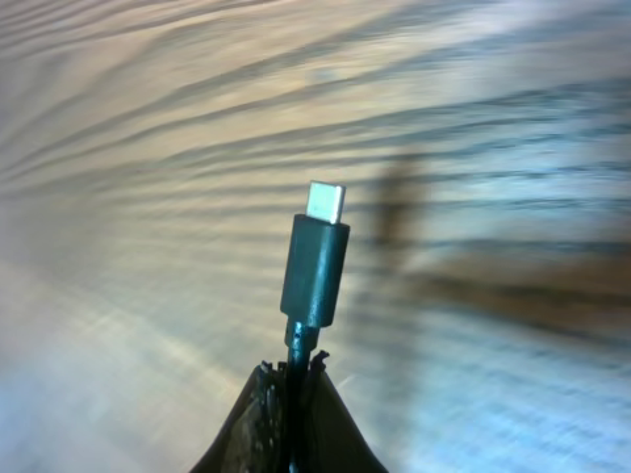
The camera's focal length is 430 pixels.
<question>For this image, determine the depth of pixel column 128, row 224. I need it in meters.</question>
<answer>approx. 0.179 m</answer>
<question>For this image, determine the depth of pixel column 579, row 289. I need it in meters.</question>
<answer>approx. 0.089 m</answer>
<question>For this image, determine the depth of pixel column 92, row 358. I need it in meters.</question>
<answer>approx. 0.227 m</answer>
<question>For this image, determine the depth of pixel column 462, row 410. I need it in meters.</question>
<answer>approx. 0.111 m</answer>
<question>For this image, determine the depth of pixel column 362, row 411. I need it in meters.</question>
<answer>approx. 0.130 m</answer>
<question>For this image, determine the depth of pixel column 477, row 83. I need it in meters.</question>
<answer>approx. 0.091 m</answer>
